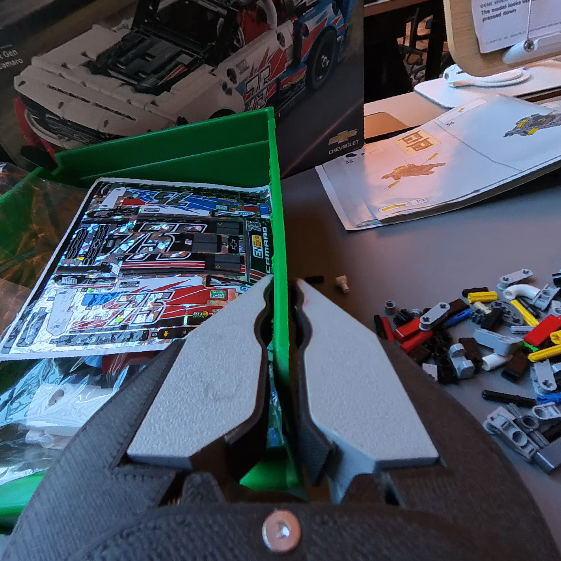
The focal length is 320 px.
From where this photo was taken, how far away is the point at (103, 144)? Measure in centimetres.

31.0

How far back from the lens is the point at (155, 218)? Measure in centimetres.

26.5

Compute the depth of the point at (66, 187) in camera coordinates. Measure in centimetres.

28.1

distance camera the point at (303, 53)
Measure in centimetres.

36.5

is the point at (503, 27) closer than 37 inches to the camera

yes

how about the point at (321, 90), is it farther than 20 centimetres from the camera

yes

